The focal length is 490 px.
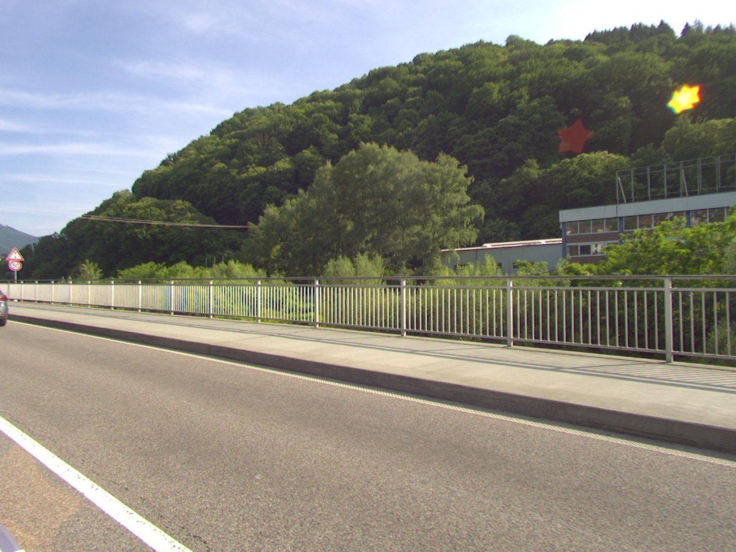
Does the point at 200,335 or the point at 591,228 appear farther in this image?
the point at 591,228

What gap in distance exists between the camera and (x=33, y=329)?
14.8m

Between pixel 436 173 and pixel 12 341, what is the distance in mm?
72018

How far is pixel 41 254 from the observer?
2930cm

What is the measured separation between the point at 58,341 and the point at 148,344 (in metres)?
2.84

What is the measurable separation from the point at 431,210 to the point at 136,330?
69544mm

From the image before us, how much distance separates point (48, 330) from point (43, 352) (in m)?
5.48

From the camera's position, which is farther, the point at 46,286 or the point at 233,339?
the point at 46,286

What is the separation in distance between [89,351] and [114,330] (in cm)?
237

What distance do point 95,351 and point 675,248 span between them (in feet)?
110

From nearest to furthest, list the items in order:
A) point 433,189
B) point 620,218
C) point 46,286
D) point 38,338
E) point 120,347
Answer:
1. point 120,347
2. point 38,338
3. point 46,286
4. point 620,218
5. point 433,189

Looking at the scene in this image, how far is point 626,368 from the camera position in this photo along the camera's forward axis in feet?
96.2

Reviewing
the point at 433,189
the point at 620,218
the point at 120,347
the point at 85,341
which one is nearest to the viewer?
the point at 120,347

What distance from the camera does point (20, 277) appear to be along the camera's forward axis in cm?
2899

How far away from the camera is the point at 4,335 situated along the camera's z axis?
1323cm

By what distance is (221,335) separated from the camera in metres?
10.9

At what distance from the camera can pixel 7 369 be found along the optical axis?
8.13 metres

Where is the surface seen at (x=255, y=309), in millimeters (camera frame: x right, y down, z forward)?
(-3022, 864, 13192)

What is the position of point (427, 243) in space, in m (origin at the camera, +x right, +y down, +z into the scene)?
(9.57, -5.14, 78.40)

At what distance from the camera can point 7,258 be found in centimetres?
2822

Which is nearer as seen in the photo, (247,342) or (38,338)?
(247,342)

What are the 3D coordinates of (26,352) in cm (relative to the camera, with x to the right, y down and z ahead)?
(-700, 151, 1004)

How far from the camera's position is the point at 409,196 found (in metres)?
77.8
